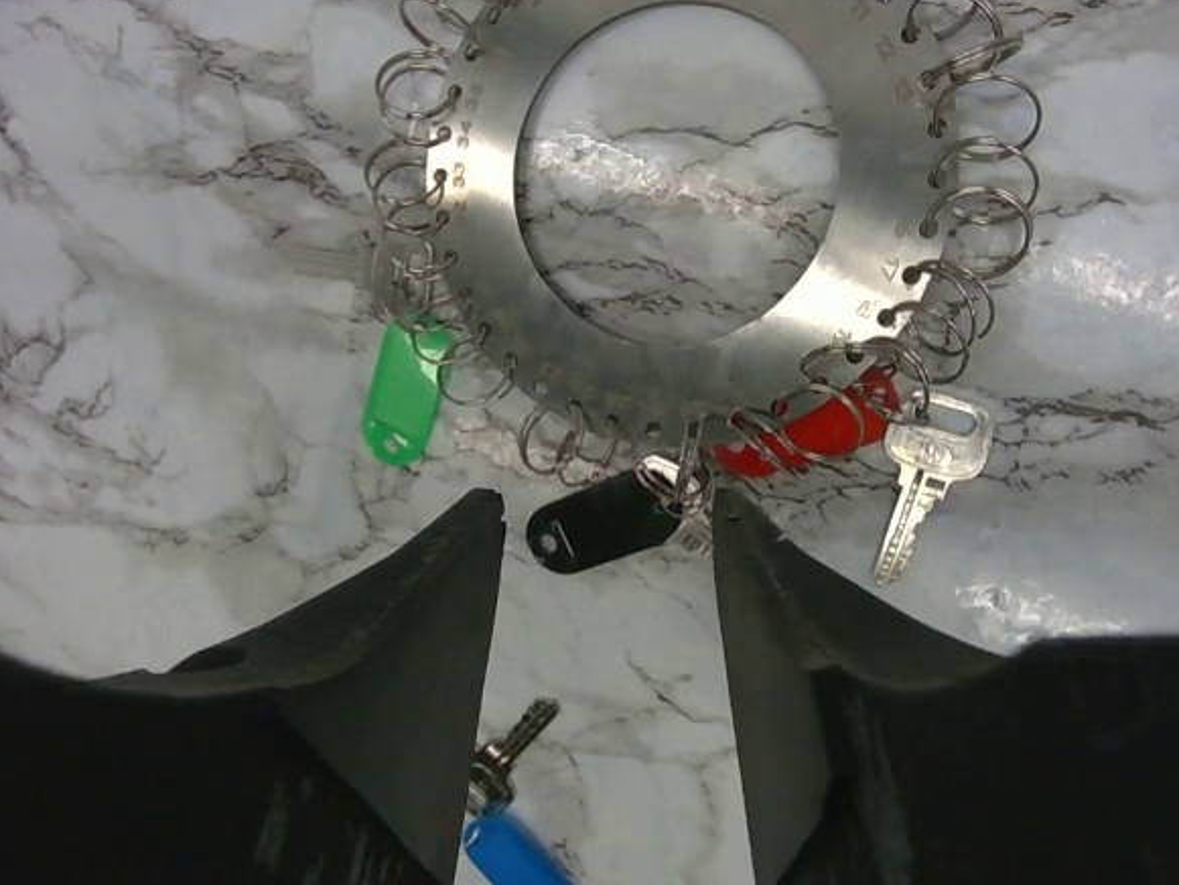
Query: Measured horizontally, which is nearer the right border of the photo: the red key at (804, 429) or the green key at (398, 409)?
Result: The red key
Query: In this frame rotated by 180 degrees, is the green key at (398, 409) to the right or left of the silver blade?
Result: Right
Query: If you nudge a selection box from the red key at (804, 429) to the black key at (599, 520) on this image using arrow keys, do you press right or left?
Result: Left
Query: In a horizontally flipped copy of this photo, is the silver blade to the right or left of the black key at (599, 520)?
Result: Left
